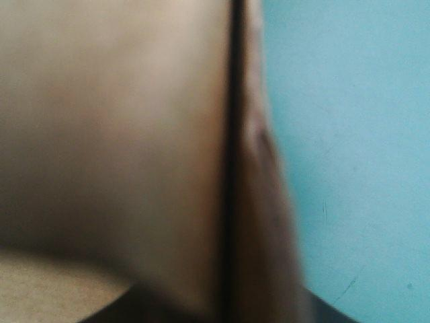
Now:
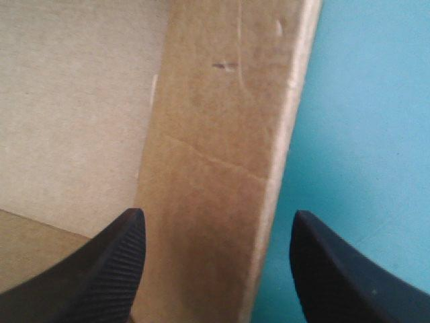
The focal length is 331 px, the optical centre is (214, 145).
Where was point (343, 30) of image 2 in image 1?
out of view
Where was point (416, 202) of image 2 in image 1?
[367, 120]
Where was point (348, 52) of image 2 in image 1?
[317, 13]
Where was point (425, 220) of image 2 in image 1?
[374, 133]
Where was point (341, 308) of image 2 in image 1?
on the gripper
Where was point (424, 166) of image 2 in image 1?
[372, 93]
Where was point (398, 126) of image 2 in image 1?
[354, 66]
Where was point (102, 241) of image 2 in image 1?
on the gripper
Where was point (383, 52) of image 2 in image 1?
[342, 13]
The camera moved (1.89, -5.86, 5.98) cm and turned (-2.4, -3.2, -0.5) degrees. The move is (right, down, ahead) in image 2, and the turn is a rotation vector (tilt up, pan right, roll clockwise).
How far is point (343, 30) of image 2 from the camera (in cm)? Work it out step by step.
Same point in image 1: out of view, so can't triangulate
Depth ≈ 18.6 cm
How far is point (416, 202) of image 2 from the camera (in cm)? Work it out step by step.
Same point in image 1: (367, 120)
Lens distortion: small
Without the rotation = (367, 120) rotated by (2.4, 3.2, 0.5) degrees = (391, 107)
Parallax in y = 107 - 202 = -95 px
Pixels from centre = 107 - 145 = -38 px
Depth = (focal length · move down - pixels from centre · move ahead) / parallax = (331 · (-5.86) - (-38) · 5.98) / (-95) = (-1939.66 - (-227.24)) / (-95) = -1712.42 / (-95) = 18.0 cm
